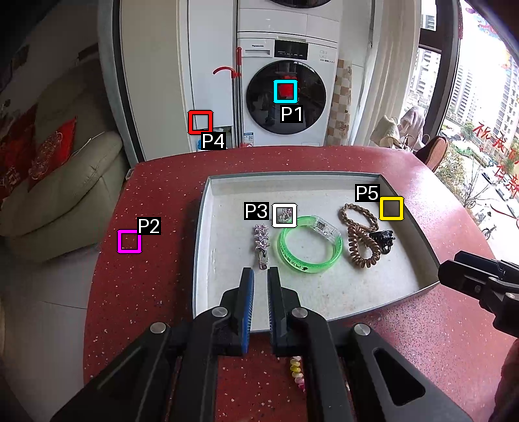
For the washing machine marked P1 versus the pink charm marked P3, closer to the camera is the pink charm.
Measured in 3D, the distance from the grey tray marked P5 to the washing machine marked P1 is 102.7 cm.
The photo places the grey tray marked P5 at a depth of 27.9 cm.
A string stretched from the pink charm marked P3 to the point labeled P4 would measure 110.8 cm.
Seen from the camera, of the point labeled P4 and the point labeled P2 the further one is the point labeled P4.
